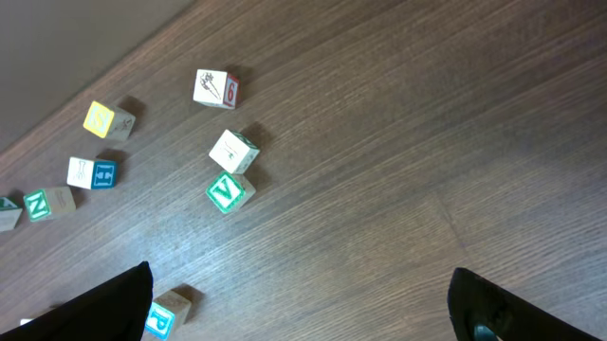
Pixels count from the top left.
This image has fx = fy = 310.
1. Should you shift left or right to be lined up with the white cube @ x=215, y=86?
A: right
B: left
B
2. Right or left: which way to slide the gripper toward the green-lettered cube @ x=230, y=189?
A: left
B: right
A
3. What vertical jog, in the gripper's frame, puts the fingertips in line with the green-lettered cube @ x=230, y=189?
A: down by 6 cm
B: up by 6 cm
A
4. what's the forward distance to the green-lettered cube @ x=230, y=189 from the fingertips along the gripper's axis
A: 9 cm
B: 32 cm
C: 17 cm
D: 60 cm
C
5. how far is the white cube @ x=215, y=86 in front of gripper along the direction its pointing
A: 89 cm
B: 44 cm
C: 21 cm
C
